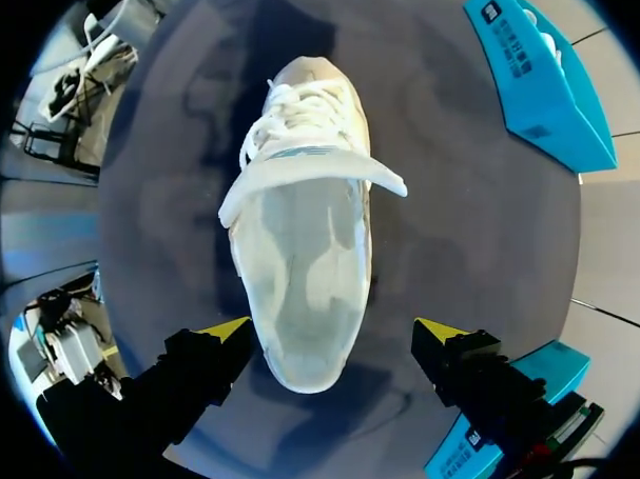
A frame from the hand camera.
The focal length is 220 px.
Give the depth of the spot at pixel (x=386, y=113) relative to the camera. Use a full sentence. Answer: The spot at pixel (x=386, y=113) lies at roughly 0.218 meters from the camera.
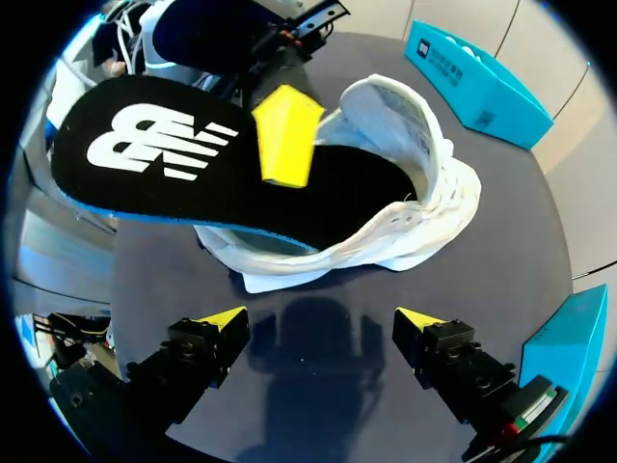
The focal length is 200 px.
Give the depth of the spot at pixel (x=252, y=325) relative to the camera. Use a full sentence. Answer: The spot at pixel (x=252, y=325) lies at roughly 0.182 meters from the camera.
